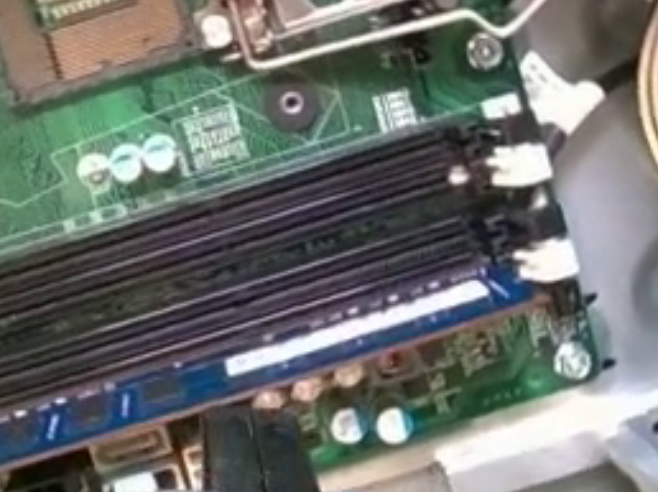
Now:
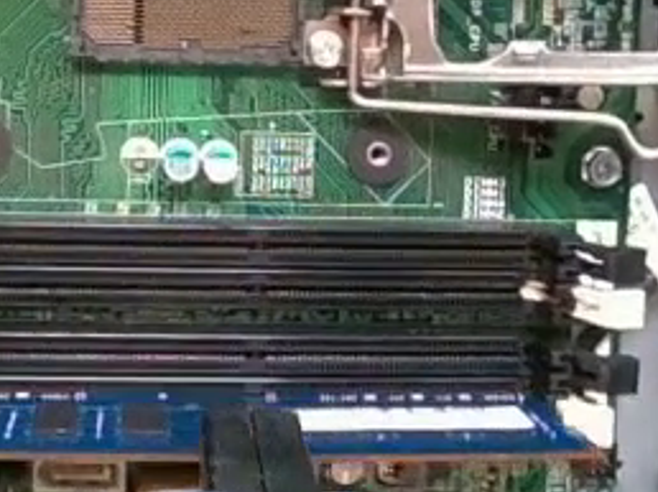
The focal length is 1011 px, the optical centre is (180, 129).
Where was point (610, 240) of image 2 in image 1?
[515, 109]
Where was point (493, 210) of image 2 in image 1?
[406, 117]
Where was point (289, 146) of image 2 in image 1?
[215, 121]
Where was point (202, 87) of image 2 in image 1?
[127, 97]
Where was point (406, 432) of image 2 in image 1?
[383, 330]
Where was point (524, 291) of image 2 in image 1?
[451, 178]
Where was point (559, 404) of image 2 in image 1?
[507, 261]
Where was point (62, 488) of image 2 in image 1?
[119, 462]
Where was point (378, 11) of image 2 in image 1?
out of view
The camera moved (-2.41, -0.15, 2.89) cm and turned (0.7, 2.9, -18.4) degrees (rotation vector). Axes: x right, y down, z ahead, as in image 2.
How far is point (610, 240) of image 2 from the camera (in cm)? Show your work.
In image 1: (515, 109)
Lens distortion: small
Without the rotation = (515, 109) rotated by (-0.7, -2.9, 18.4) degrees = (448, 218)
Parallax in x = 448 - 610 = -162 px
Pixels from centre = 448 - 180 = 268 px
Depth = (focal length * move right - pixels from centre * move ahead) / parallax = (1011 * (-2.41) - 268 * 2.89) / (-162) = (-2436.51 - 774.52) / (-162) = -3211.03 / (-162) = 19.8 cm
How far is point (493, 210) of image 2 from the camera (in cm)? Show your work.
In image 1: (406, 117)
Lens distortion: small
Without the rotation = (406, 117) rotated by (-0.7, -2.9, 18.4) degrees = (344, 192)
Parallax in x = 344 - 493 = -149 px
Pixels from centre = 344 - 180 = 164 px
Depth = (focal length * move right - pixels from centre * move ahead) / parallax = (1011 * (-2.41) - 164 * 2.89) / (-149) = (-2436.51 - 473.96) / (-149) = -2910.47 / (-149) = 19.5 cm
